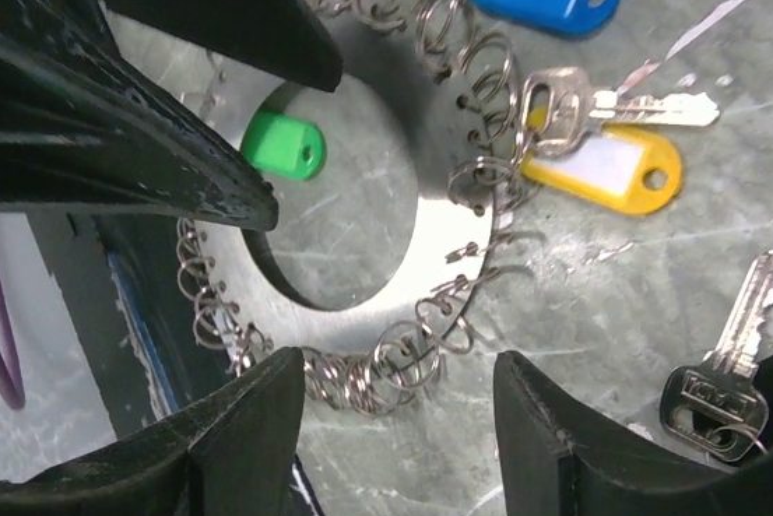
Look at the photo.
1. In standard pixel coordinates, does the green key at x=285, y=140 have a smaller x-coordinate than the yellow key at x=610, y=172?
Yes
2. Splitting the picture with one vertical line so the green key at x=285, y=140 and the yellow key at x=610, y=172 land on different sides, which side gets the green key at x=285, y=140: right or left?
Left
